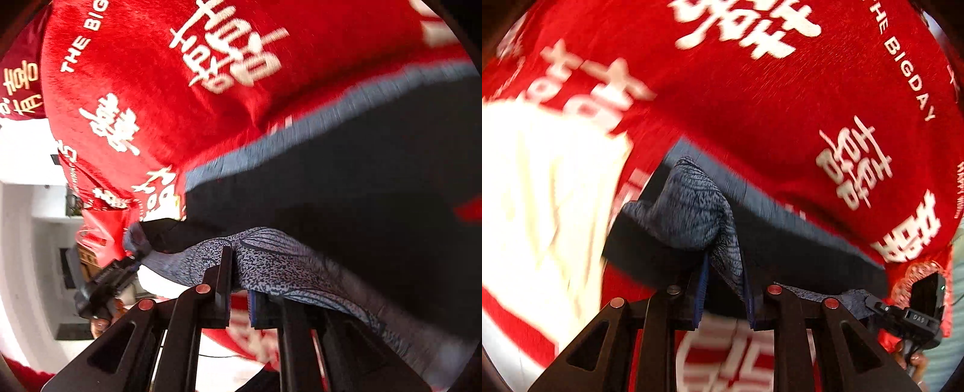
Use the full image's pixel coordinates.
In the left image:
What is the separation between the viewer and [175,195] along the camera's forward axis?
0.525 metres

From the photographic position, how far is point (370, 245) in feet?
0.487

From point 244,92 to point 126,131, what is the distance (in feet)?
0.993

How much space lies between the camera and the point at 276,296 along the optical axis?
7.3 centimetres

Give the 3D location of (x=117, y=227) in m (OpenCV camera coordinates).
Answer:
(-0.800, 0.145, 1.041)

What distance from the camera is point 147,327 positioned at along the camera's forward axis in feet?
0.175

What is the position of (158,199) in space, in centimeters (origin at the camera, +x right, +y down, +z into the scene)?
(-28.9, -1.9, 64.4)

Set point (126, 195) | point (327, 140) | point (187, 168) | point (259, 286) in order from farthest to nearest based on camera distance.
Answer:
point (126, 195) → point (187, 168) → point (327, 140) → point (259, 286)

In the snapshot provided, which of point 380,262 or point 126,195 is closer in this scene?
point 380,262

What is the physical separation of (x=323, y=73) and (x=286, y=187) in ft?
0.530

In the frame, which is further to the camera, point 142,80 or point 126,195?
point 126,195

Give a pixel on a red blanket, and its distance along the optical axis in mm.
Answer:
(187, 127), 333 mm

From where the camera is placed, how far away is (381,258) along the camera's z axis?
138 mm

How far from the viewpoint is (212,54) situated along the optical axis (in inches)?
7.13

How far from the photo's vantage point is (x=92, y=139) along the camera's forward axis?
40.1 cm

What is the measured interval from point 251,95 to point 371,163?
7.27 inches

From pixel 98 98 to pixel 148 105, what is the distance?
143 mm

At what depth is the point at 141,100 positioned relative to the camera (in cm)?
27.7
